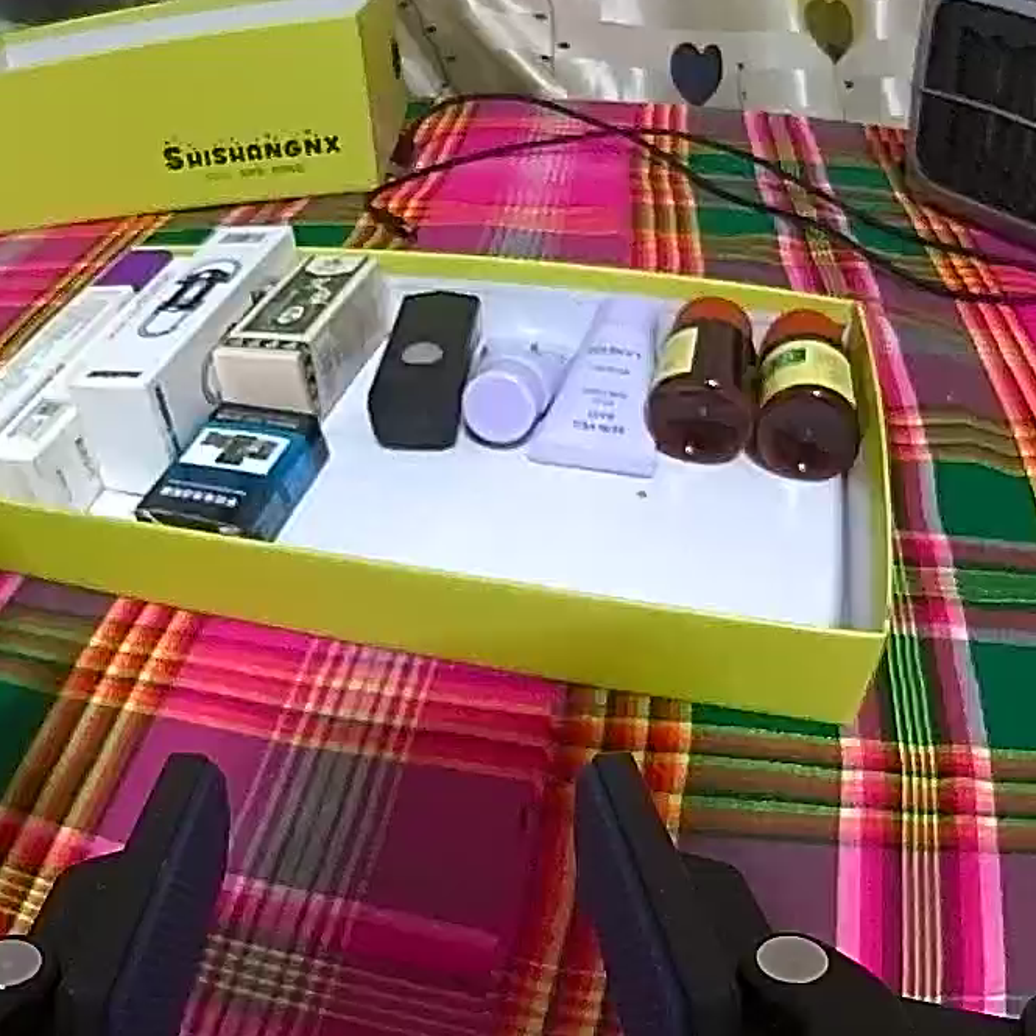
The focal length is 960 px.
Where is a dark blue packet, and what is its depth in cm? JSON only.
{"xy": [231, 471], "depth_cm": 27.5}
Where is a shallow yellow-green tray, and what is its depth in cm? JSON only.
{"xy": [401, 584], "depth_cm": 22.7}
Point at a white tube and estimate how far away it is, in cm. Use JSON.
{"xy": [599, 390], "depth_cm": 29.3}
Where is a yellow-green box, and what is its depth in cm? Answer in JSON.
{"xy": [151, 112], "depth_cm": 45.2}
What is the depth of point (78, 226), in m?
0.496
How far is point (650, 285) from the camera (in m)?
0.313
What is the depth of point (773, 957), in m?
0.077
